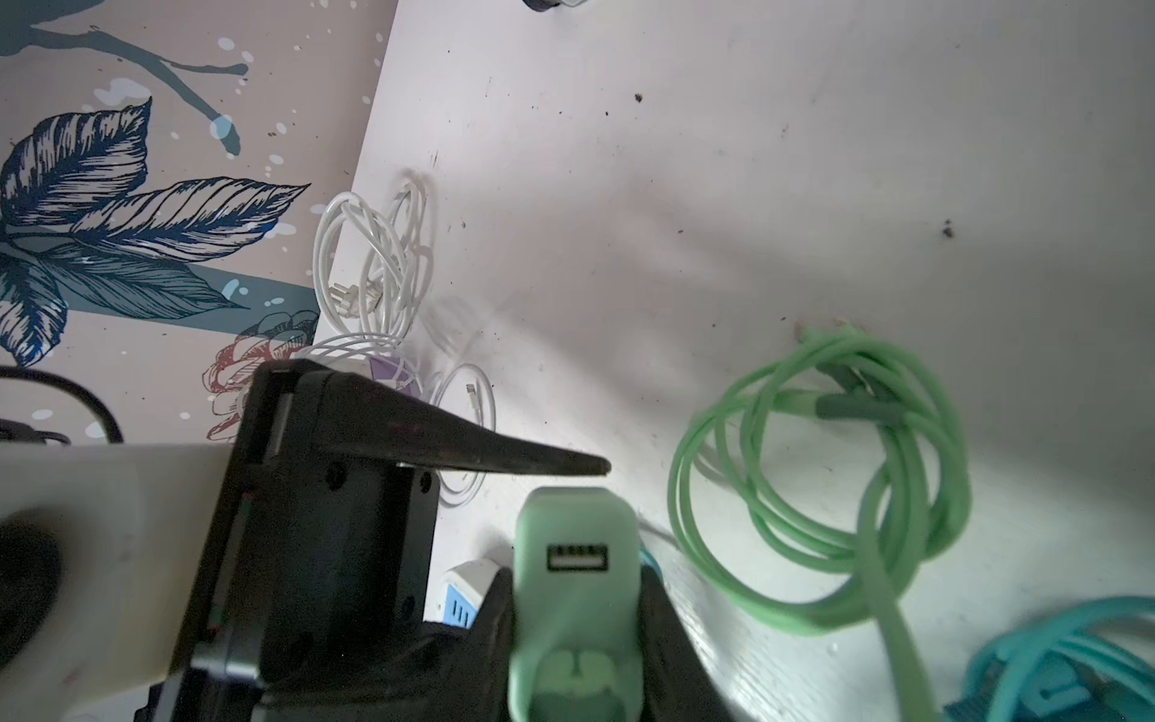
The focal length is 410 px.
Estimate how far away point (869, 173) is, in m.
0.150
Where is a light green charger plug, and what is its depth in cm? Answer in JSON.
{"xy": [575, 660], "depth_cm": 7.6}
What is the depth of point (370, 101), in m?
0.592
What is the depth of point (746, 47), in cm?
18.9
